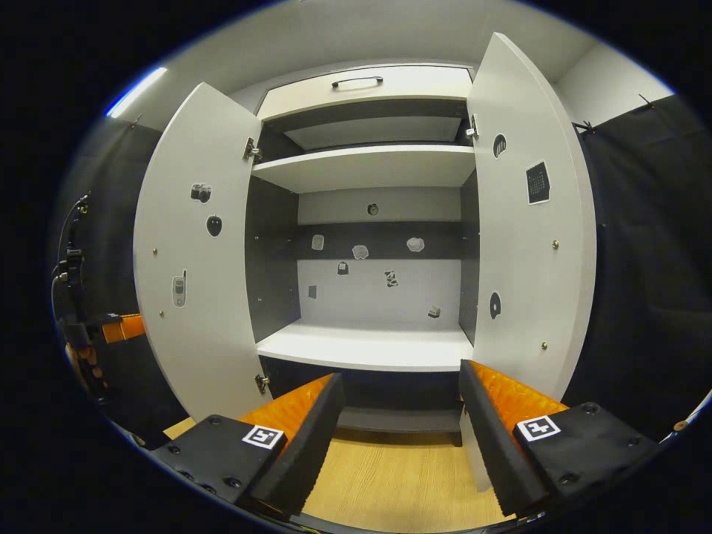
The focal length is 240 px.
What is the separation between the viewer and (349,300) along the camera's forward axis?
2.371ft

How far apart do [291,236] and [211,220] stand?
1.097 feet

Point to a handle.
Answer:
(357,80)

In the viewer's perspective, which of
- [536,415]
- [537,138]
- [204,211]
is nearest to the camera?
[536,415]

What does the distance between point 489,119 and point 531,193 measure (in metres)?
0.18

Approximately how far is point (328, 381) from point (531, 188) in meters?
0.25

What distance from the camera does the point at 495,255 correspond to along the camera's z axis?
290mm

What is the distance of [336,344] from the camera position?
1.737 feet

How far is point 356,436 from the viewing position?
1.695ft

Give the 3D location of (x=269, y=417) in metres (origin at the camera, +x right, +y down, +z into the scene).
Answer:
(-0.048, 0.083, 0.091)

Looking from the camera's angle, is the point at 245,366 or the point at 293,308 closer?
the point at 245,366

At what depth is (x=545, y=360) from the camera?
5.37 inches

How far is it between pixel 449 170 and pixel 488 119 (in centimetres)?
23.0

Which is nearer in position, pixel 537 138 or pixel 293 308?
pixel 537 138

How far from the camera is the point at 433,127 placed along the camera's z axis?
1.716ft

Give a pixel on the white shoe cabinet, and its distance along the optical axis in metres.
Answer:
[366, 345], 0.522 metres

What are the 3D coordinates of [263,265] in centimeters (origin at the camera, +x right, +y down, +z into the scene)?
(-23.3, -0.4, 56.5)

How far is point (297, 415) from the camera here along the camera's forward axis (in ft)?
0.31

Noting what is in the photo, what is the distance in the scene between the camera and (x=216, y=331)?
1.251 feet
